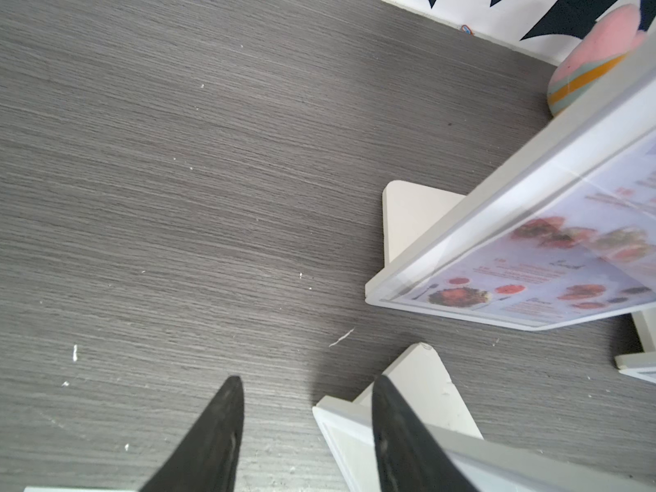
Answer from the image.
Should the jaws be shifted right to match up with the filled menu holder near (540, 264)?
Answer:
Yes.
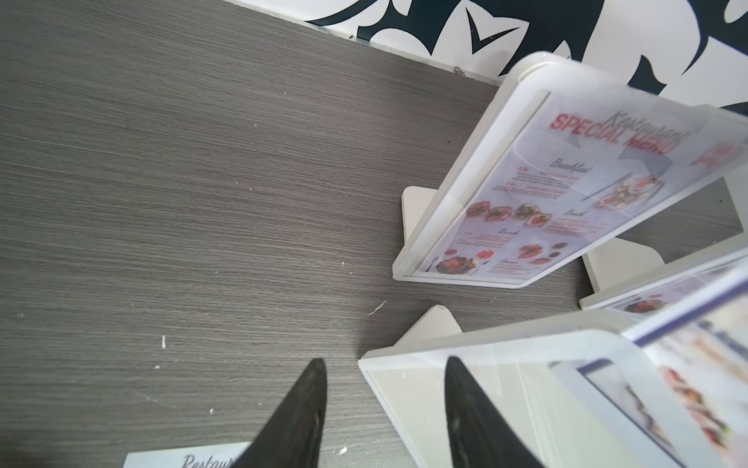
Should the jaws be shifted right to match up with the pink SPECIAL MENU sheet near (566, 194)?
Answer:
Yes.
